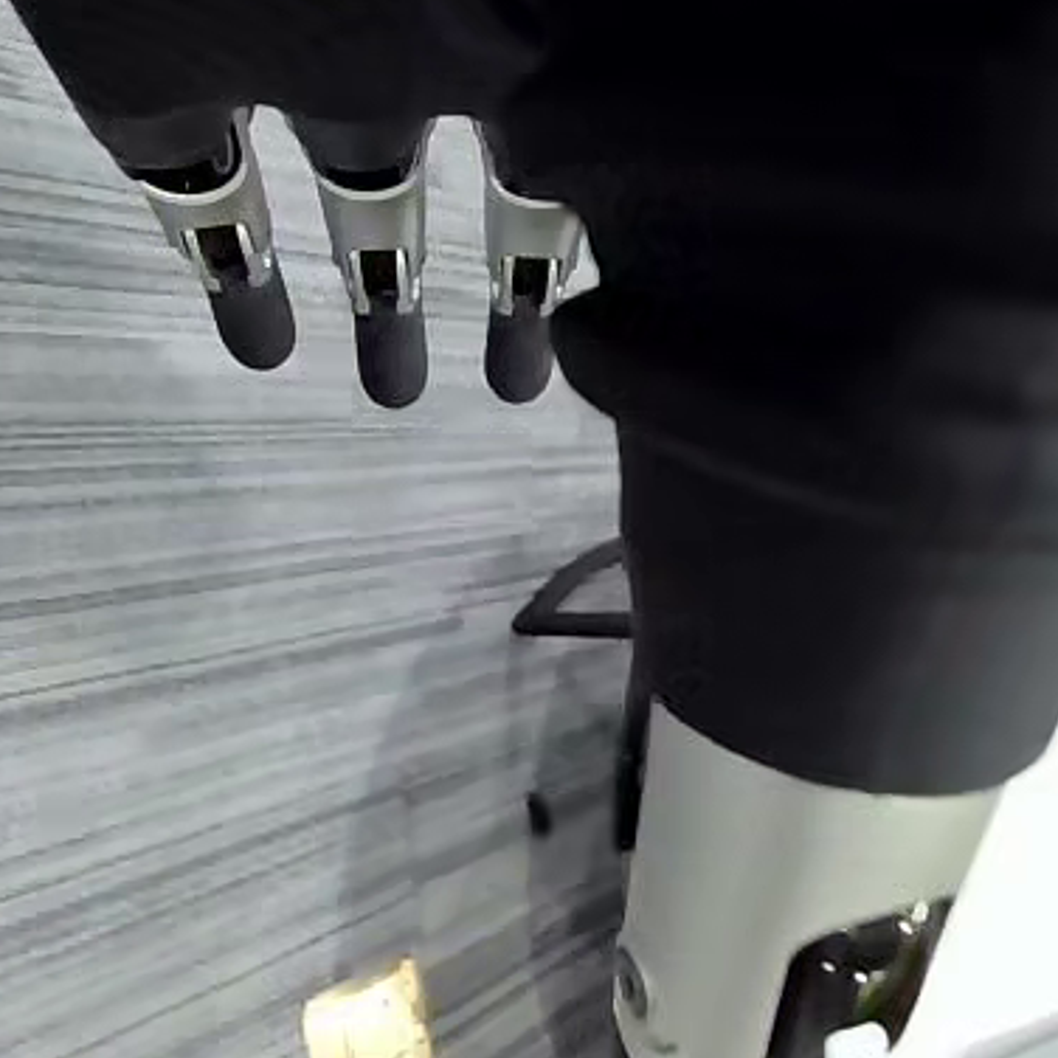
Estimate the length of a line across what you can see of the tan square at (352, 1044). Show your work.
True span ≈ 11.3 cm
Endpoints: (306, 1052), (432, 1032)
Apparent span = √((432 - 306)² + (1052 - 1032)²) = 128 px
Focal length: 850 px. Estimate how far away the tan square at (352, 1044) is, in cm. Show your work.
Distance from the camera = focal length · true span / apparent span = 850 · 11.3 / 128 = 75.0 cm
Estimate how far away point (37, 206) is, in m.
0.581
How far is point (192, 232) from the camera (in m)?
0.139
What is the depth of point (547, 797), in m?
0.864
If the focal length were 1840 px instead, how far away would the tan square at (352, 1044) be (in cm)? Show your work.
Distance from the camera = focal length · true span / apparent span = 1840 · 11.3 / 128 = 162.4 cm
